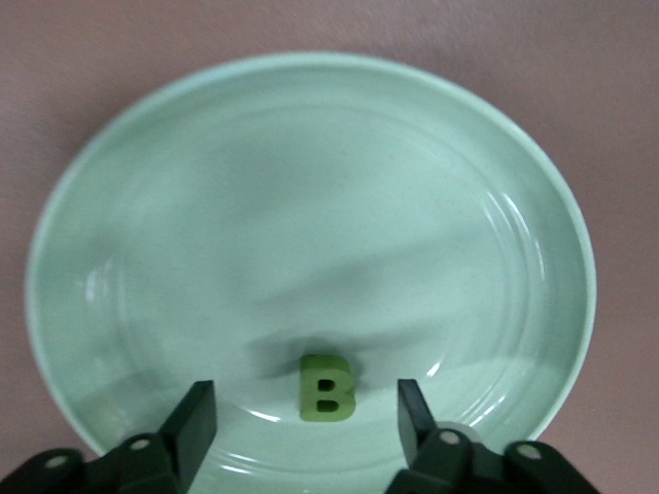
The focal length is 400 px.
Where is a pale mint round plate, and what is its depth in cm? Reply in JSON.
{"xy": [309, 164], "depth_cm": 13.7}
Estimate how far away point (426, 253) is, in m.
0.152
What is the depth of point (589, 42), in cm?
12.8
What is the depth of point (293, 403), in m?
0.179
